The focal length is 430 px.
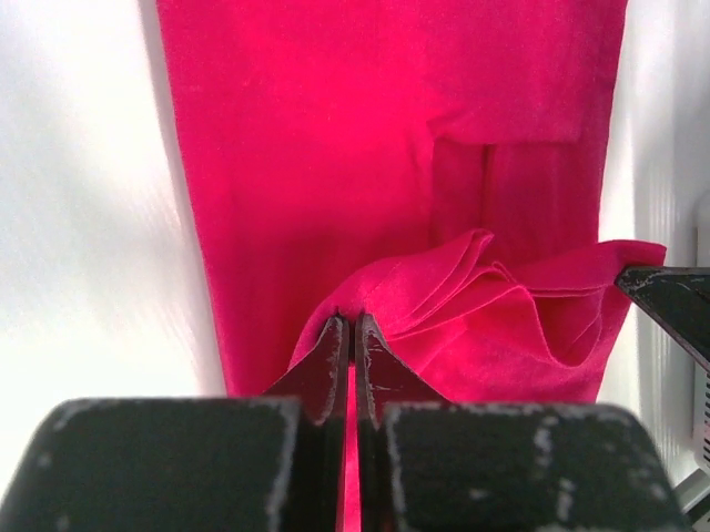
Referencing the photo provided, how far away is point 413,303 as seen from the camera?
16.9 cm

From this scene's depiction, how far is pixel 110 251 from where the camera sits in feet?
0.55

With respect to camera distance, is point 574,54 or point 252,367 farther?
point 574,54

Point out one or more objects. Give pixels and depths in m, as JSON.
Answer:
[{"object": "red t-shirt", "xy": [333, 144], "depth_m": 0.189}]

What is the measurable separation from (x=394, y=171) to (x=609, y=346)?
18.0 cm

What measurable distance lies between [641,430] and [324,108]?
17.5cm

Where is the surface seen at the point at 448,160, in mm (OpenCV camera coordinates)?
(46, -56, 220)

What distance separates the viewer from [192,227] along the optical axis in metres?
0.18

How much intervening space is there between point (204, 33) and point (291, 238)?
0.276 ft

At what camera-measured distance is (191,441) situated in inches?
1.28

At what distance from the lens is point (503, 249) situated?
0.788 ft

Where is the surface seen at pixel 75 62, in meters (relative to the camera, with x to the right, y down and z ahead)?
(-0.098, -0.072, 0.149)

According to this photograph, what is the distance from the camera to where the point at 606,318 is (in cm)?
25.3

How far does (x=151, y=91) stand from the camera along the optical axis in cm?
16.0

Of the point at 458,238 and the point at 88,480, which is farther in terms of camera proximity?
the point at 458,238

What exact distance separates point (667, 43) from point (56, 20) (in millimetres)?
323

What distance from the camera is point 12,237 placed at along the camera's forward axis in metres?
0.15

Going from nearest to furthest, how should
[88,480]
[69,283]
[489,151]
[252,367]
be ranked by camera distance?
[88,480] < [69,283] < [252,367] < [489,151]
